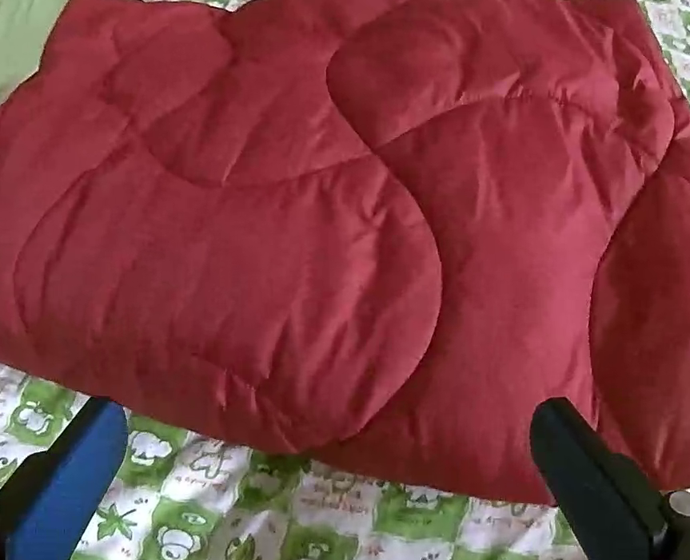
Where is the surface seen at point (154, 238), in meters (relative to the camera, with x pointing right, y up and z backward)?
(-0.081, 0.017, -0.199)

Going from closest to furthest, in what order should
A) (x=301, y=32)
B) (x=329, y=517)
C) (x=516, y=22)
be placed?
(x=329, y=517), (x=516, y=22), (x=301, y=32)

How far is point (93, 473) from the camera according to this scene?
8.7 cm

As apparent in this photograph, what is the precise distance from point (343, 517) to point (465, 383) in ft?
0.315

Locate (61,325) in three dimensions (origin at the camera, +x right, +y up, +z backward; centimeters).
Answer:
(-13.0, -2.2, -20.0)

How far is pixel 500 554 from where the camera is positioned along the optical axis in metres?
0.181

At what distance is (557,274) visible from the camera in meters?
0.176

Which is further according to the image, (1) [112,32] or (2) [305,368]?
(1) [112,32]

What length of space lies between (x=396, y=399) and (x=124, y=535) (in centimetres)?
18.2

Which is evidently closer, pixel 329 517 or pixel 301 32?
pixel 329 517

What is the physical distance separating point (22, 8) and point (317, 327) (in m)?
0.800

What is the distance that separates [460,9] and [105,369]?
26.4 centimetres

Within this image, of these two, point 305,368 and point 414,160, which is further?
point 414,160

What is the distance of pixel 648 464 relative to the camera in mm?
147

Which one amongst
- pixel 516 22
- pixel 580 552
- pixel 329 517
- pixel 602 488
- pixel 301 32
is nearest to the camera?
pixel 602 488

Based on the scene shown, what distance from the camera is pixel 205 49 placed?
0.931 feet

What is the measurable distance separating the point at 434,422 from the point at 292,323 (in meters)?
0.062

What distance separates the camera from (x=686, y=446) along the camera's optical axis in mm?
140

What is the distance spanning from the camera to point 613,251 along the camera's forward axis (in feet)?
0.611

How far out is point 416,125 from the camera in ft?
0.698

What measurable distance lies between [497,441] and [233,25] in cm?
30.2

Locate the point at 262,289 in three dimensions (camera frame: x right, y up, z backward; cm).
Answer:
(-3.1, -0.4, -18.3)

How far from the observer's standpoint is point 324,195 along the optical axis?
197 millimetres
